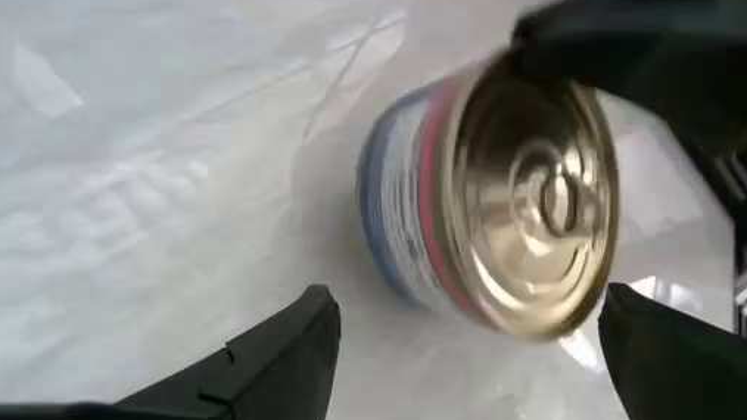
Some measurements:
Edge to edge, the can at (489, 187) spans 84mm.
